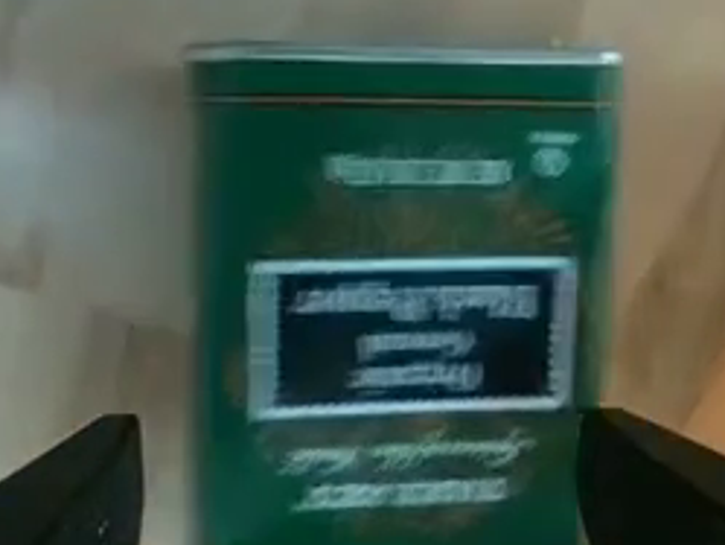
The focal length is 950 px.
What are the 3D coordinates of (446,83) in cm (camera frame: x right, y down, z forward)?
(1.1, -2.5, 12.7)

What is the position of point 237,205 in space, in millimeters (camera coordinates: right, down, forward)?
(-16, -9, 123)

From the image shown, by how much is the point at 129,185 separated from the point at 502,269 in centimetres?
5.9

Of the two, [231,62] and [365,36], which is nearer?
[231,62]

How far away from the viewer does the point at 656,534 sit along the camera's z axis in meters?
0.090

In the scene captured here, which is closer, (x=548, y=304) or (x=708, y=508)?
(x=708, y=508)

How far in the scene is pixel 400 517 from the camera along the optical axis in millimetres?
131

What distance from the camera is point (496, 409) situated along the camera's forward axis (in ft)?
0.437

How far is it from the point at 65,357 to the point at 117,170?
3.1 cm

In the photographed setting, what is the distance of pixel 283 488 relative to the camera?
0.127 meters

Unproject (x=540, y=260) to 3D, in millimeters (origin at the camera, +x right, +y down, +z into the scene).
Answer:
(24, -2, 132)

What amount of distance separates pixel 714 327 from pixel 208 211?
0.097 m

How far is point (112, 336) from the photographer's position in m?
0.149

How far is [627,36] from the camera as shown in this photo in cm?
16.3

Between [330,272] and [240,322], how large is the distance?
0.014 metres

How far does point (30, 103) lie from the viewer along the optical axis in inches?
5.62

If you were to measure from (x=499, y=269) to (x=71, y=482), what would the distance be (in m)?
0.069

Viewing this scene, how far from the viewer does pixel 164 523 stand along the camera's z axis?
0.506 ft

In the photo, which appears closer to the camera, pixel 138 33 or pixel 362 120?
pixel 362 120

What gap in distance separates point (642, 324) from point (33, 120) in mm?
107

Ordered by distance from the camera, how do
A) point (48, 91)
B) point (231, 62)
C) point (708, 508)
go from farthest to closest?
1. point (48, 91)
2. point (231, 62)
3. point (708, 508)

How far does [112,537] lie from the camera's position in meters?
0.088

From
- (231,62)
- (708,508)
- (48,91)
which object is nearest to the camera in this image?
(708,508)
